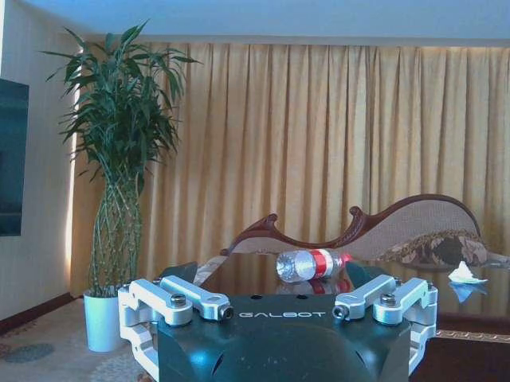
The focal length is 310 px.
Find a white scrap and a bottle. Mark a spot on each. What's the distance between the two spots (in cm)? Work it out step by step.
White scrap: pixel (466, 274), depth ~ 69.5 cm
Bottle: pixel (311, 265), depth ~ 65.1 cm
Gap in the image plane ~ 35.8 cm
Depth gap = 69.5 - 65.1 = 4.4 cm
Total distance = sqrt(gap in the image plane**2 + depth gap**2) = sqrt(35.8**2 + 4.4**2) = 36.1 cm
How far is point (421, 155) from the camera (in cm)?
258.1
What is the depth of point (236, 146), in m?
2.666
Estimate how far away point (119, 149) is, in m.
1.931
